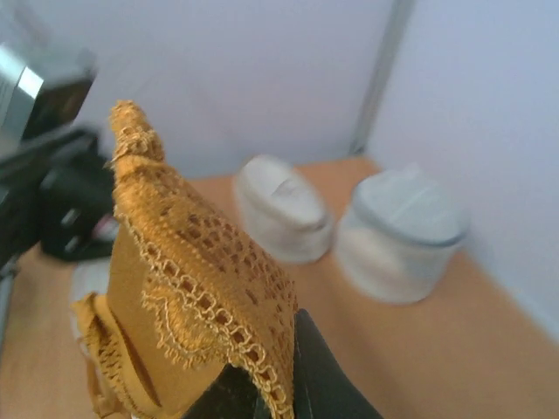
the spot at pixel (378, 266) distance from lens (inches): 19.2
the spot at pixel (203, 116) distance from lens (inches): 25.4
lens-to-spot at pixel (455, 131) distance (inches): 23.8
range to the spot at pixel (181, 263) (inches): 2.8
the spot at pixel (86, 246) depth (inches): 8.6
